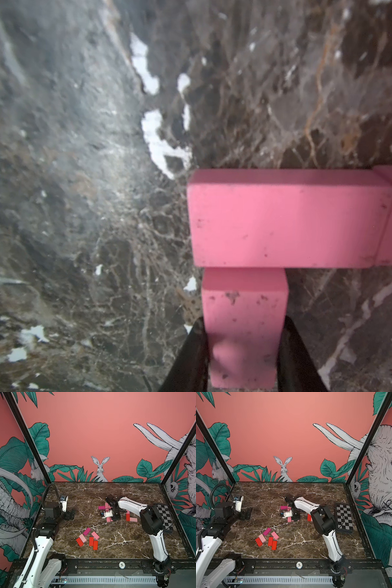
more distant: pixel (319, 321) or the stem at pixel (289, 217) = Pixel (319, 321)
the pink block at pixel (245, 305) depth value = 7.2 cm
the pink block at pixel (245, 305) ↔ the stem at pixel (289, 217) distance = 3.2 cm
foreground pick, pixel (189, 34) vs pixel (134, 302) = Pixel (189, 34)
